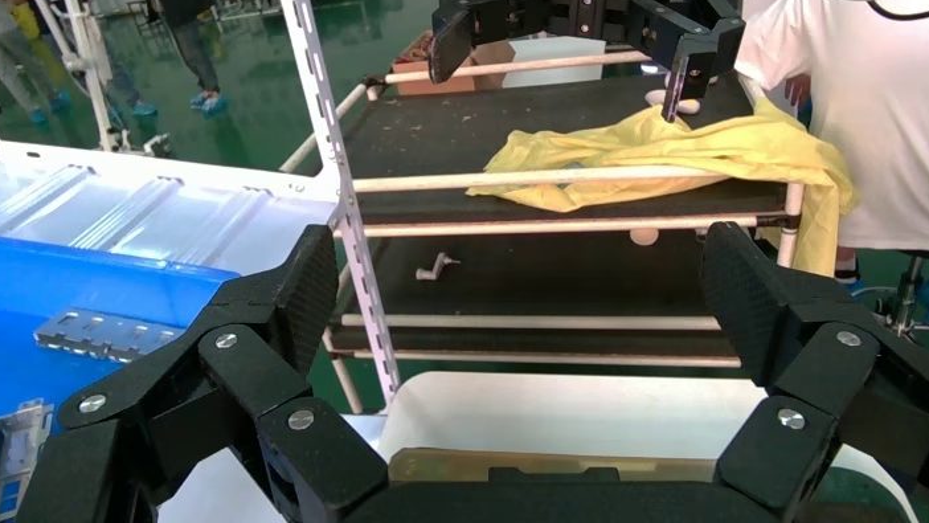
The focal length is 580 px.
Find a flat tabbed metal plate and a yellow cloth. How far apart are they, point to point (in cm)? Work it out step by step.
Flat tabbed metal plate: at (106, 335), depth ~ 46.5 cm
Yellow cloth: at (676, 144), depth ~ 113.5 cm
Gap in the image plane ~ 72.6 cm
Depth gap = 113.5 - 46.5 = 67.0 cm
Distance = sqrt(gap in the image plane**2 + depth gap**2) = sqrt(72.6**2 + 67.0**2) = 98.8 cm
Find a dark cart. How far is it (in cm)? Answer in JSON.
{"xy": [557, 272], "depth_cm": 155.2}
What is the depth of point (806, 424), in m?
0.083
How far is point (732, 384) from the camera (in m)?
0.755
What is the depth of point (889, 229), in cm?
127.7
